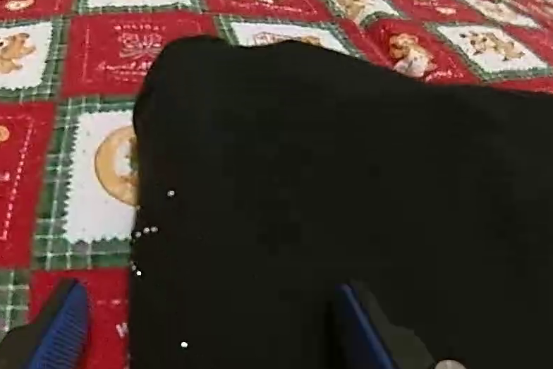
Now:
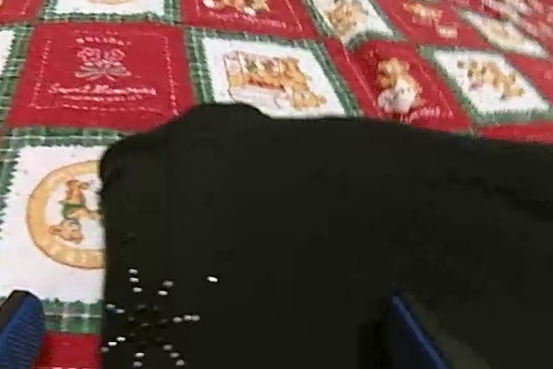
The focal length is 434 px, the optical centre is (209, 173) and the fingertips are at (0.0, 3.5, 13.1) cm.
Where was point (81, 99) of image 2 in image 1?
[129, 74]
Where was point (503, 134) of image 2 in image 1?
[508, 86]
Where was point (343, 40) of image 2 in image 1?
[355, 21]
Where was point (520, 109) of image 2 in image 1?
[521, 67]
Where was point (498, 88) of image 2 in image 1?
[499, 52]
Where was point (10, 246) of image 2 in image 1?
[83, 195]
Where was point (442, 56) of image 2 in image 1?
[445, 30]
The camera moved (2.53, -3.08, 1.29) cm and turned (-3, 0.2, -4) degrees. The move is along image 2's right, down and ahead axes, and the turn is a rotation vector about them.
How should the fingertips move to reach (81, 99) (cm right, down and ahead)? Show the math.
In image 1: (129, 74)
Lens distortion: small
With the camera's turn undone = (129, 74) rotated by (3, -0.2, 4) degrees = (134, 44)
Parallax in y = 44 - 99 = -55 px
Pixels from centre = 44 - 173 = -129 px
Depth = (focal length × move down - pixels from centre × move ahead) / parallax = (434 × (-3.08) - (-129) × 1.29) / (-55) = (-1336.72 - (-166.41)) / (-55) = -1170.31 / (-55) = 21.3 cm
Right of the camera ≈ -6.6 cm
Down from the camera ≈ -3.8 cm
Offset = (right, down, depth) - fingertips = (-6.6, -3.8, 21.3) - (0.0, 3.5, 13.1) = (-6.6, -7.3, 8.2) cm
If I closed now, would that point be between the fingertips? no
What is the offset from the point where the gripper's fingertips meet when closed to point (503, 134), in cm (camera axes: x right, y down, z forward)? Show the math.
In image 1: (508, 86)
Lens distortion: too large to triangulate
Depth by eye ≈ 21.8 cm
Right of the camera ≈ 17.7 cm
Down from the camera ≈ -2.4 cm
Offset = (right, down, depth) - fingertips = (17.7, -2.4, 21.8) - (0.0, 3.5, 13.1) = (17.7, -5.9, 8.7) cm
If I closed now, would that point be between the fingertips? no
